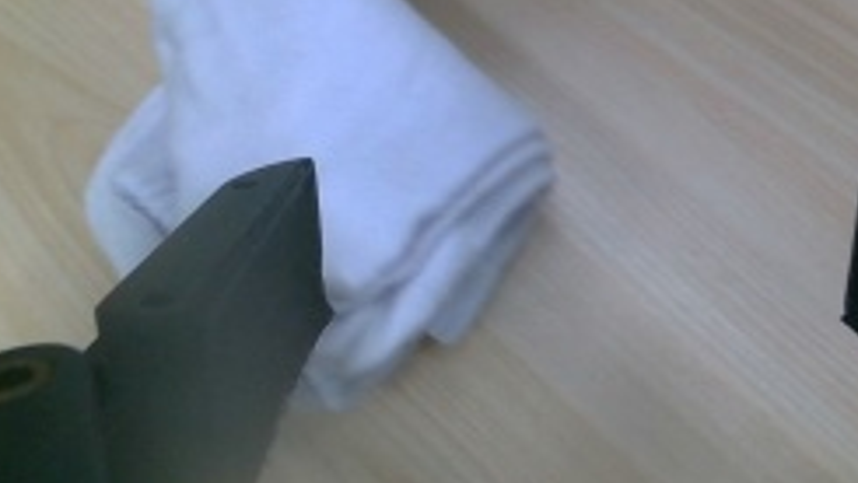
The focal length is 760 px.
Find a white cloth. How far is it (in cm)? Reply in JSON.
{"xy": [313, 75], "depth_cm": 15.3}
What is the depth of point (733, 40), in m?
0.197
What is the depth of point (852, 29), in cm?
19.7
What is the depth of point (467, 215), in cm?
14.7
